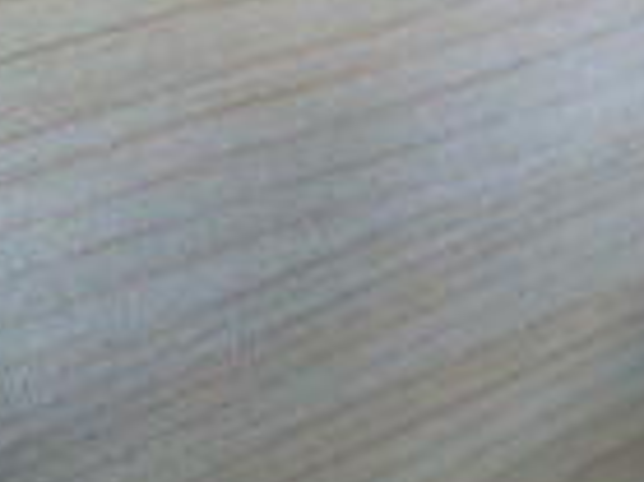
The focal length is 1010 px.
Question: If I'm looking through this camera, how far away is the point at (447, 475)? In inches, please.
Answer: About 4.3 inches.

Question: How far away from the viewer does the point at (53, 461) sit? In inches, please.
Answer: About 4.0 inches.

Question: How far are the point at (53, 461) and the point at (437, 419) from each other? In inches, please.
Answer: About 1.6 inches.

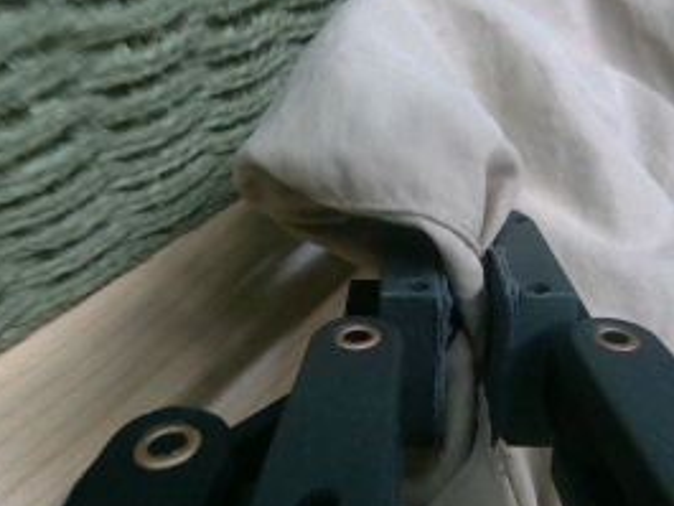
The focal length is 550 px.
Question: If I'm looking through this camera, how far away is the point at (530, 301)? In inches, please.
Answer: About 3.0 inches.

Question: How far away from the viewer does the point at (342, 54) sit? In inches, please.
Answer: About 4.2 inches.

Question: How far are the point at (509, 273) and the point at (235, 301) from each other? In inches, please.
Answer: About 4.1 inches.

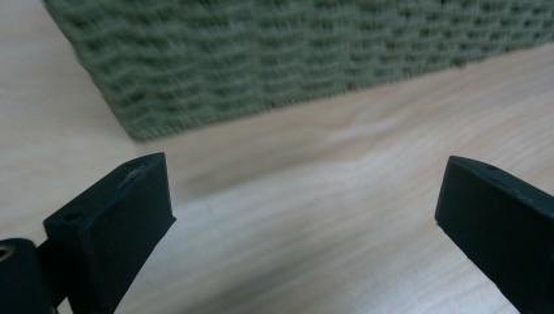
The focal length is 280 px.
Question: If I'm looking through this camera, how far away is the point at (286, 45)? In inches, please.
Answer: About 6.0 inches.

Question: How far away from the viewer does the point at (252, 131) sit? In inches, please.
Answer: About 7.3 inches.

Question: How far are the point at (413, 262) and the point at (403, 102) from each other? In inches, please.
Answer: About 4.4 inches.

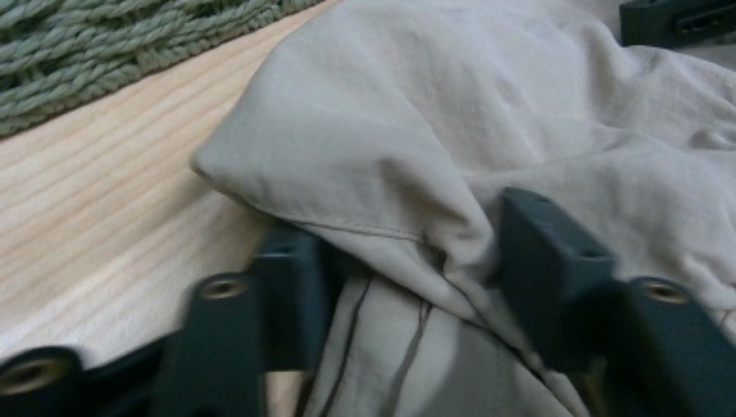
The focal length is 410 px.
Question: If I'm looking through this camera, how far away is the point at (329, 410)? In inches, please.
Answer: About 3.2 inches.

Question: How far away from the viewer does the point at (612, 234) sit? In inches, please.
Answer: About 3.9 inches.

Question: How far are the point at (612, 234) and the point at (16, 104) from each other? In inches, please.
Answer: About 6.0 inches.

